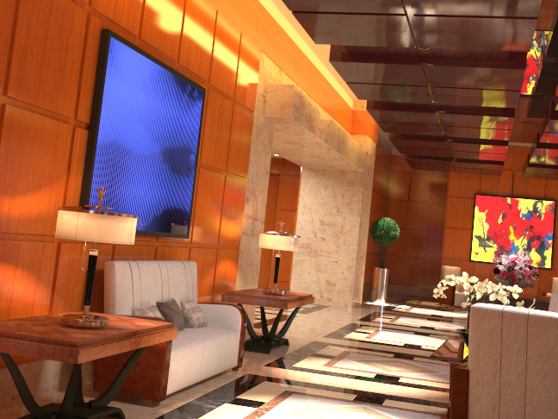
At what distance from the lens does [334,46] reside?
863 centimetres

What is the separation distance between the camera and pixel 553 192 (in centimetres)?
1898

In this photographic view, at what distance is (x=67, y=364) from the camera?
556 cm

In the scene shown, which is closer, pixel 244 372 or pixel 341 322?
pixel 244 372

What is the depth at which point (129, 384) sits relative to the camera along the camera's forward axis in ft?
17.4

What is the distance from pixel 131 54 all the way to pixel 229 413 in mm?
2740

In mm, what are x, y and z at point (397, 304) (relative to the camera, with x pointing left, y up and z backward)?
(-2701, -2161, -17473)

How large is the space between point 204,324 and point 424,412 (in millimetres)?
1972

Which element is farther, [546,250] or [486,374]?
[546,250]

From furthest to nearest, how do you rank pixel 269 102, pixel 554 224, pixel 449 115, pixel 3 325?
1. pixel 554 224
2. pixel 449 115
3. pixel 269 102
4. pixel 3 325

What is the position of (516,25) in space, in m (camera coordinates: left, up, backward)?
(-2.08, 1.61, -6.58)

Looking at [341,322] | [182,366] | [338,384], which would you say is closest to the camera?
[182,366]

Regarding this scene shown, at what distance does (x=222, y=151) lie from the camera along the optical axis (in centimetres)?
814

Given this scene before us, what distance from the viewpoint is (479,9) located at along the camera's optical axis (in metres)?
6.25

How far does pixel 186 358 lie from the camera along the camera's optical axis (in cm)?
564

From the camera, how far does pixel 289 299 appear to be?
26.4ft

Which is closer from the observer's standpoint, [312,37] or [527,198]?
[312,37]

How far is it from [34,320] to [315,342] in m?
5.38

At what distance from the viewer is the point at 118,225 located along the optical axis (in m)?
4.32

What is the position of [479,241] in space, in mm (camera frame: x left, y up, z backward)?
(-5077, -815, -19311)

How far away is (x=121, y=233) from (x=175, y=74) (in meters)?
2.63

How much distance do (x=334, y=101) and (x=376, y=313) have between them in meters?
4.12

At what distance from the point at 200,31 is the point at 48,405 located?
12.9 feet
